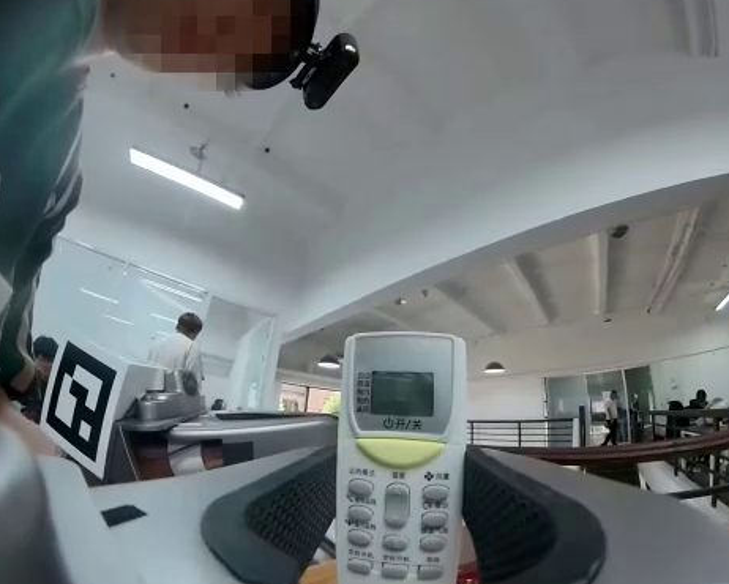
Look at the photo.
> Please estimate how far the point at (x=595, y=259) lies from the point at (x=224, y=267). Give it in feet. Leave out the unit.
19
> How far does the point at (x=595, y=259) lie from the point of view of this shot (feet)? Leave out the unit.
10
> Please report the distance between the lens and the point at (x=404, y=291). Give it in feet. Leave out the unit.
7
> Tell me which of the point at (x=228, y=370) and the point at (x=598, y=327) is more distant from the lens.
point at (x=598, y=327)
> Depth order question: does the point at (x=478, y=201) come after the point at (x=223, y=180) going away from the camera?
No
